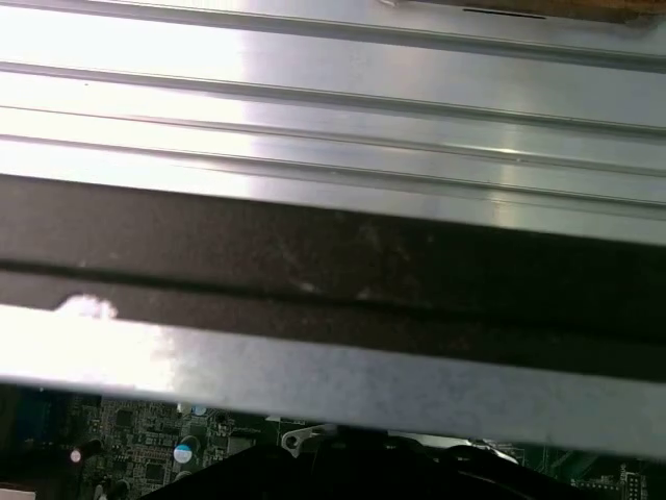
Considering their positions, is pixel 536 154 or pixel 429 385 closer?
pixel 429 385

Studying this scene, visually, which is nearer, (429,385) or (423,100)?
(429,385)

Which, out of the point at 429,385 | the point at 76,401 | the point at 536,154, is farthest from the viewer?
the point at 536,154

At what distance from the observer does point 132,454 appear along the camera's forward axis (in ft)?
0.59

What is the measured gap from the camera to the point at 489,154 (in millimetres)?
211

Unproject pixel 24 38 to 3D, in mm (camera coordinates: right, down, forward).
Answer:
(-163, -115, 216)

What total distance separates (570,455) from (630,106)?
0.575 feet

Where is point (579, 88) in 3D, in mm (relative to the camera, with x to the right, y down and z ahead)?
(129, -87, 213)

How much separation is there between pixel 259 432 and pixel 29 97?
0.21 metres

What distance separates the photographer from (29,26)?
0.22 metres

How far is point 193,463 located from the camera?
7.05 inches

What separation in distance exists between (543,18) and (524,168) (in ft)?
0.27

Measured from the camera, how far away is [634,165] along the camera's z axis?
0.685ft

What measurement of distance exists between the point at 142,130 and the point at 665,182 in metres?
0.27

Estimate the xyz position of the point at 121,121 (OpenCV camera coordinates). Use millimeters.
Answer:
(-109, -70, 213)

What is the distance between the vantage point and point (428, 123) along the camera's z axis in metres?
0.21

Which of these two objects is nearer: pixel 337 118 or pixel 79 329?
pixel 79 329

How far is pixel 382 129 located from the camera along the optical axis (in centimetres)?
21.2

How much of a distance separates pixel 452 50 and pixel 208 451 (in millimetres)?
230

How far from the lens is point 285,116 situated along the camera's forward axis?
21.3cm

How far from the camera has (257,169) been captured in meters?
0.21

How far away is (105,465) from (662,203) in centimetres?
29.1

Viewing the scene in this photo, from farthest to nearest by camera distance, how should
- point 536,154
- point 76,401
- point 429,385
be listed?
point 536,154
point 76,401
point 429,385
